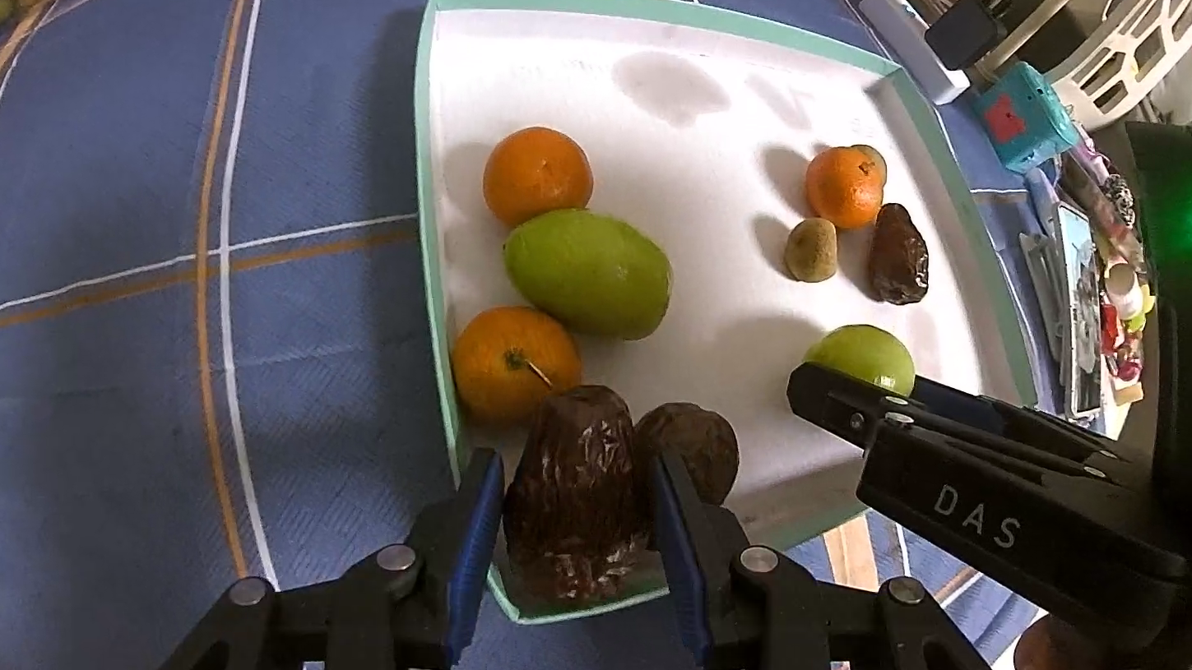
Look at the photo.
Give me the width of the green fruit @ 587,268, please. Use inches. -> 1.3 inches or so.
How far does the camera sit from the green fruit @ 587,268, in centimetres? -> 13.6 centimetres or so.
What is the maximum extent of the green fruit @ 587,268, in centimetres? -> Somewhere around 4.9 centimetres.
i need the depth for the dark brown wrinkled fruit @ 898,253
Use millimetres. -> I'd estimate 186 millimetres.
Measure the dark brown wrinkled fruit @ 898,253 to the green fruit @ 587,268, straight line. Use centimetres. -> About 14.9 centimetres, straight-line.
